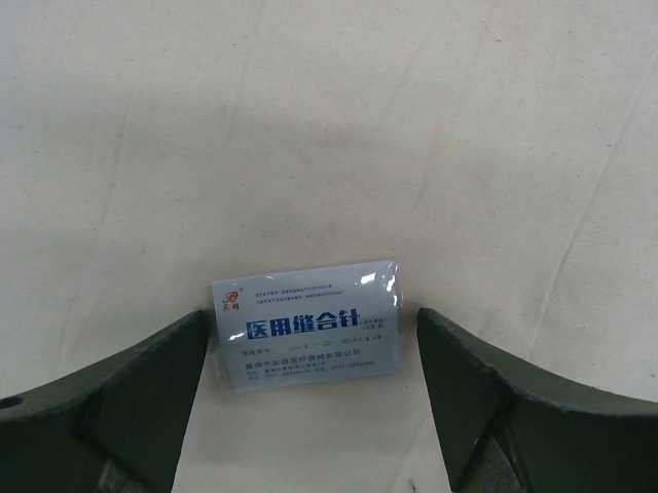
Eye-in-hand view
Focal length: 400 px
The white packet — depth? A rough figure will do. 15 cm.
Could you tell me how long the white packet is in the real world? A rough figure will do. 7 cm.
Can I get the width of the white packet? A rough figure will do. 4 cm.
